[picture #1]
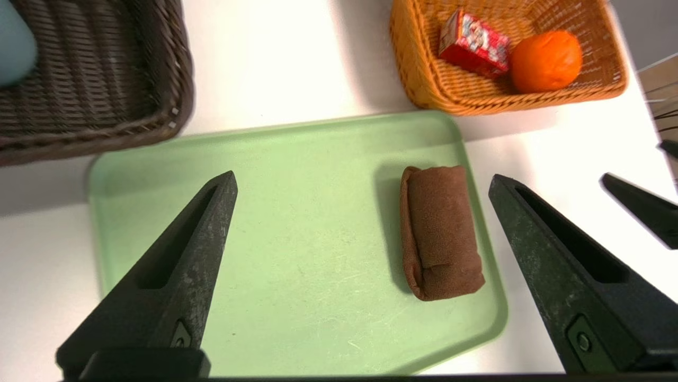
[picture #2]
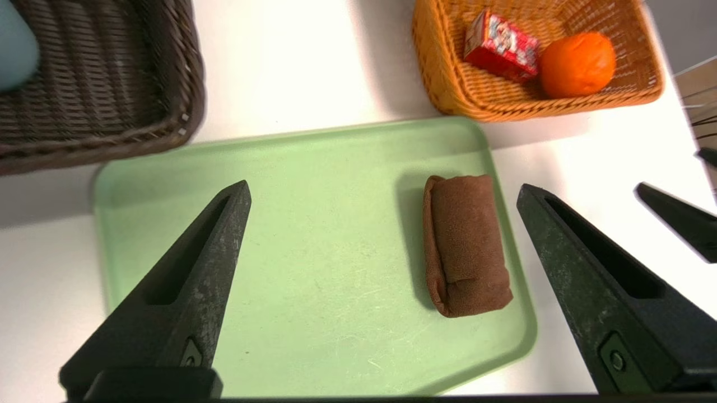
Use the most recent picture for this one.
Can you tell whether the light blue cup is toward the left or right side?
Left

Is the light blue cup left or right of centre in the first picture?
Left

